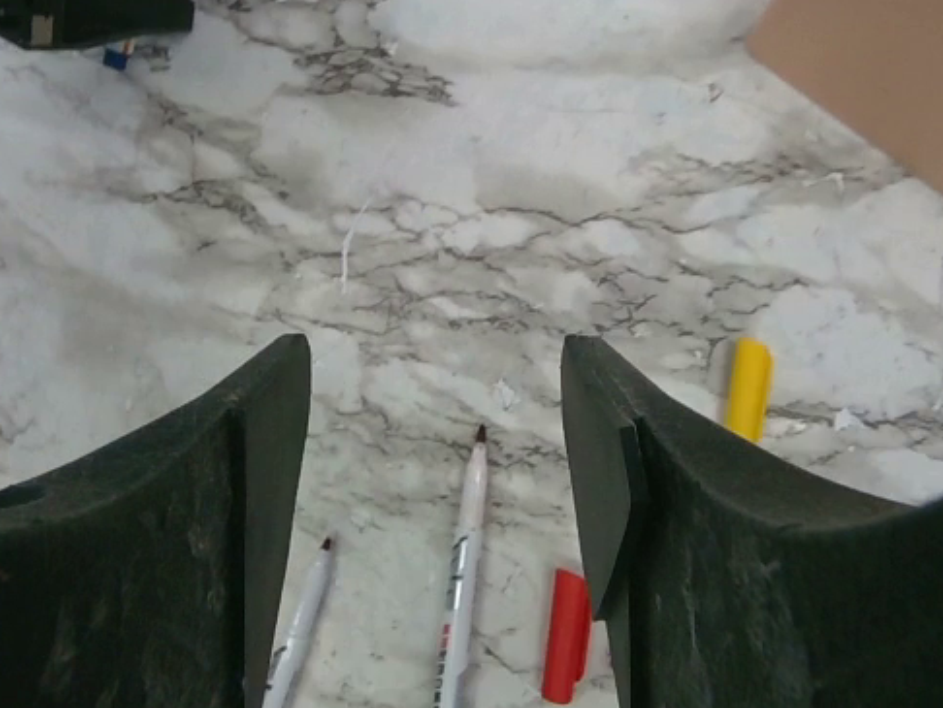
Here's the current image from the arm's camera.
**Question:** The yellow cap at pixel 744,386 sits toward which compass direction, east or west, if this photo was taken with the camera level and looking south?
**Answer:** west

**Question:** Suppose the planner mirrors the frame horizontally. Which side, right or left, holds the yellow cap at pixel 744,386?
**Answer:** left

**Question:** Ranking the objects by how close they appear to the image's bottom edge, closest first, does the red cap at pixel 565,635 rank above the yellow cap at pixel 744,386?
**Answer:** yes

